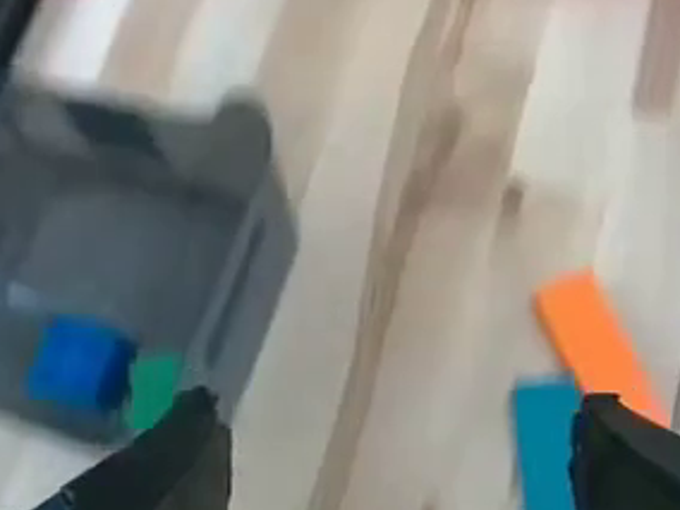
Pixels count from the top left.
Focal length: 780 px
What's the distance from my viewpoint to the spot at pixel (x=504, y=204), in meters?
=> The depth is 0.342 m.
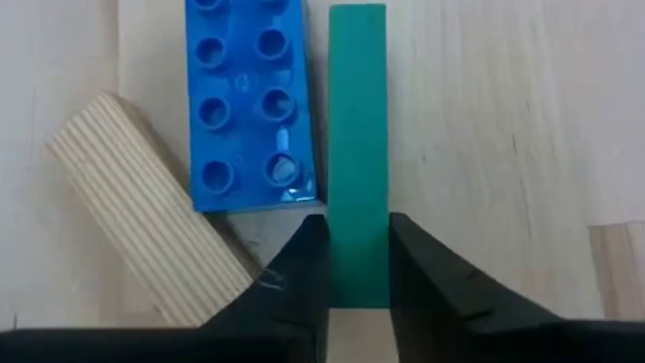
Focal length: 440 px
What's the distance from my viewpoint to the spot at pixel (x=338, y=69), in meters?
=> The depth is 0.105 m.
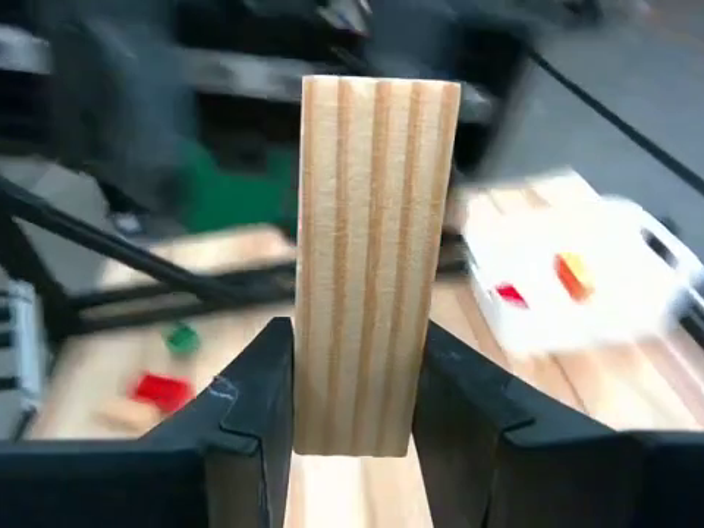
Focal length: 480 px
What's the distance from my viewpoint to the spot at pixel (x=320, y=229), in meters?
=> The depth is 0.081 m.
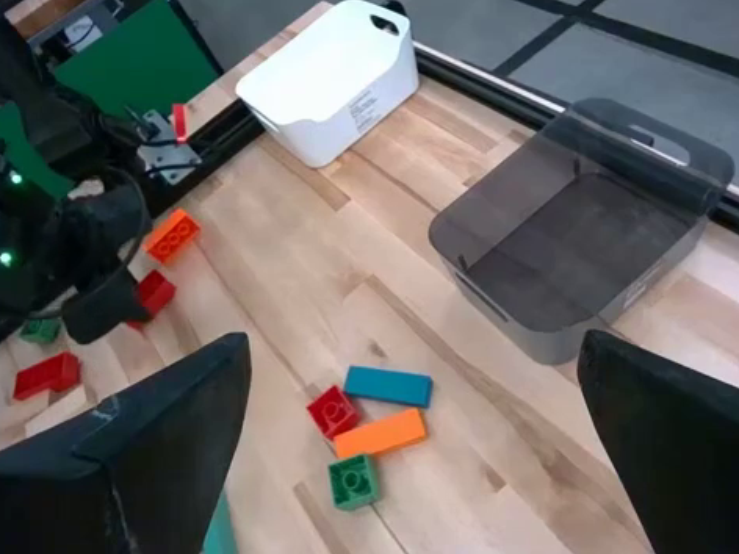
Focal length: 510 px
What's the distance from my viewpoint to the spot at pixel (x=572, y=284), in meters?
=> The depth is 0.427 m.
